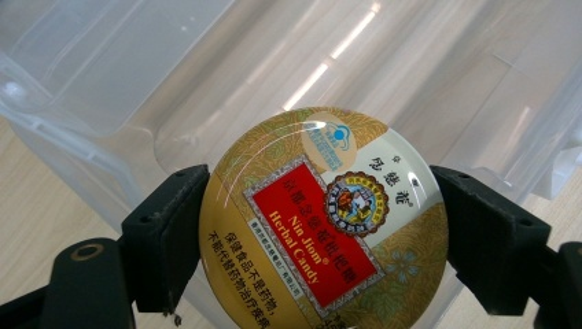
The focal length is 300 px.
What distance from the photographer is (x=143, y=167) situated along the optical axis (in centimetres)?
21.6

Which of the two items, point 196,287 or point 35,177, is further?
point 35,177

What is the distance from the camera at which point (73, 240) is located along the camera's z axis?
21.1 cm

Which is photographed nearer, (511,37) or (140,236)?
(140,236)

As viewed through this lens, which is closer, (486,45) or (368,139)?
(368,139)

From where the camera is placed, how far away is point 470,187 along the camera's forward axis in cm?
8.2

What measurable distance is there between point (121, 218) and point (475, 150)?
0.252 meters

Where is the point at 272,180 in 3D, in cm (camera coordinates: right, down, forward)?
(-0.5, 0.4, 7.9)

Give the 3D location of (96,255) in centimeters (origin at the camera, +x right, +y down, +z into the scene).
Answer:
(-4.0, 1.9, 6.1)

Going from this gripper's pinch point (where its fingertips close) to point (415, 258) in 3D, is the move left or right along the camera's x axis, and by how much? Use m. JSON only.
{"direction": "right", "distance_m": 0.023}

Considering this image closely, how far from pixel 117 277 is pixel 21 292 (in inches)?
8.98

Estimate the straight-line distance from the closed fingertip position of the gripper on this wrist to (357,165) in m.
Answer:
0.036

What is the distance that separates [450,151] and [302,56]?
0.412 feet

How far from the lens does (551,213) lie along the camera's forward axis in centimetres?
19.2

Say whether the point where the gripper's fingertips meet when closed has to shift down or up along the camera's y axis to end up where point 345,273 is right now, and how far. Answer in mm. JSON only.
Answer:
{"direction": "down", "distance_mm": 21}

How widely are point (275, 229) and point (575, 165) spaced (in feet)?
0.748

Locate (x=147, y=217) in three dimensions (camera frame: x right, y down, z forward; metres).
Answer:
(-0.033, 0.012, 0.068)

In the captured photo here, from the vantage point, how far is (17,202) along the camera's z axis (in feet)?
0.717

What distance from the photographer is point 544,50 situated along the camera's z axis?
21.2cm

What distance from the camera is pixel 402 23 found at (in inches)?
8.74

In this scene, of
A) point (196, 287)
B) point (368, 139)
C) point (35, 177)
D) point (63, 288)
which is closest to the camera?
point (63, 288)

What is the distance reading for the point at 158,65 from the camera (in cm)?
23.0

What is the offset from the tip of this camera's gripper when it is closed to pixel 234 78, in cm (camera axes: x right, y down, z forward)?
(-5.2, -7.2, 11.0)

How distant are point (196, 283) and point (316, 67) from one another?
174 mm

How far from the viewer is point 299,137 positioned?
0.081m

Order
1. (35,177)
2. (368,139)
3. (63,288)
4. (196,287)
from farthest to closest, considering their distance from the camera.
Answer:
1. (35,177)
2. (196,287)
3. (368,139)
4. (63,288)

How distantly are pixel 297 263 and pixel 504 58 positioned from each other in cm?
22.8
